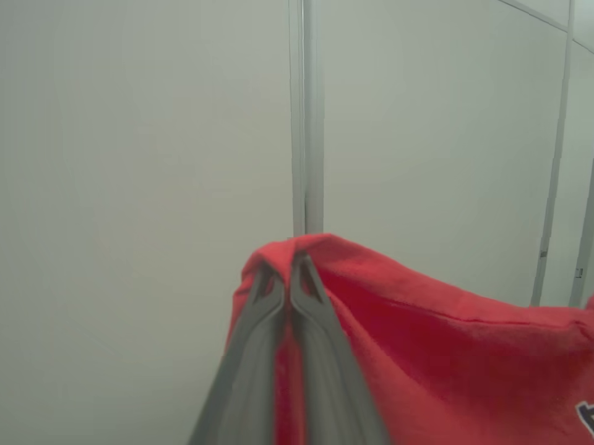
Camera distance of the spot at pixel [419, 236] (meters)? 0.793
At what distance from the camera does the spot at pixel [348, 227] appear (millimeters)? 692
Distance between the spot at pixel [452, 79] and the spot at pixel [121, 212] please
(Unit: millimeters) 778
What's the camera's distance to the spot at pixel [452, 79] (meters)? 0.747
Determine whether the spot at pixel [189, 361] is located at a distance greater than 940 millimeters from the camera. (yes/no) no
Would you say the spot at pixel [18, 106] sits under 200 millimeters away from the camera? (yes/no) no
